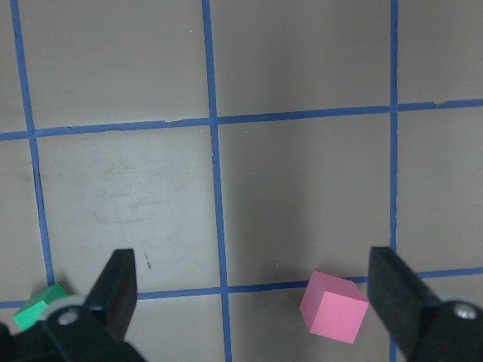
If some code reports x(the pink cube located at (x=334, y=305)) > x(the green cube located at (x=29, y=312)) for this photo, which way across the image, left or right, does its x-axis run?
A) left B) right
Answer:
B
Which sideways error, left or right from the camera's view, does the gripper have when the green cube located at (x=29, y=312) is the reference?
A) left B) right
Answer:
B
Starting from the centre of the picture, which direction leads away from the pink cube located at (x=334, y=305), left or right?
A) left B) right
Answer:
A
